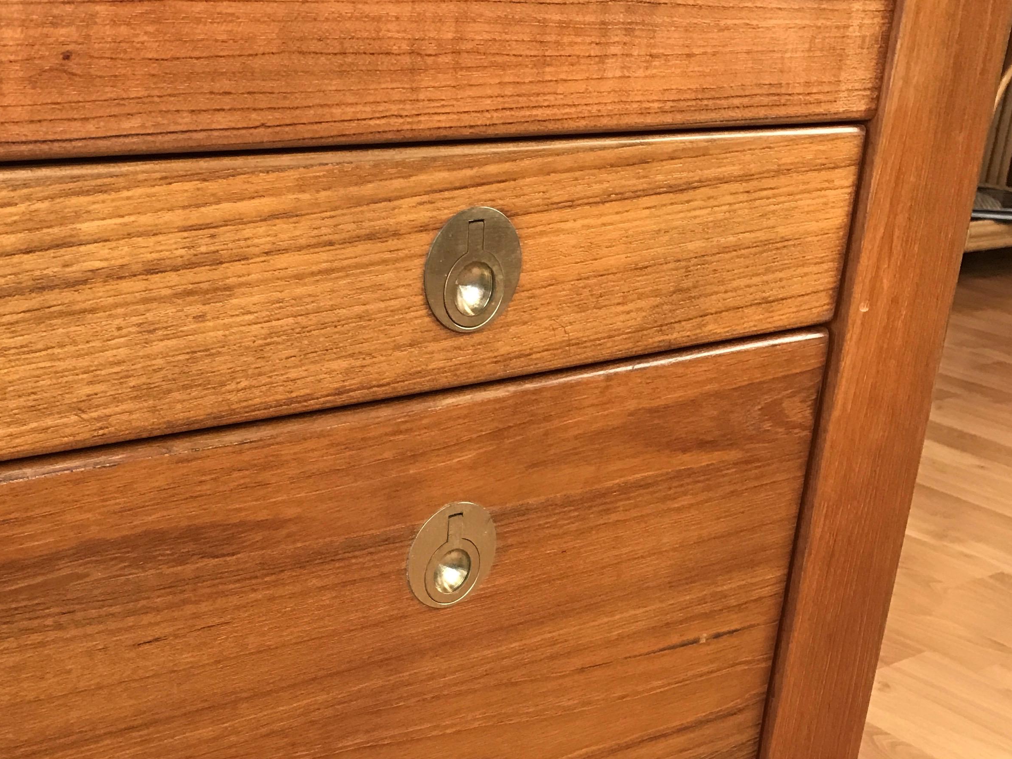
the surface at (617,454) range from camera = 92 cm
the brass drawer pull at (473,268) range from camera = 83 cm
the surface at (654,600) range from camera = 97 cm
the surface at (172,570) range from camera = 80 cm
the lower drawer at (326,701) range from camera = 87 cm
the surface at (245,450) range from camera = 80 cm
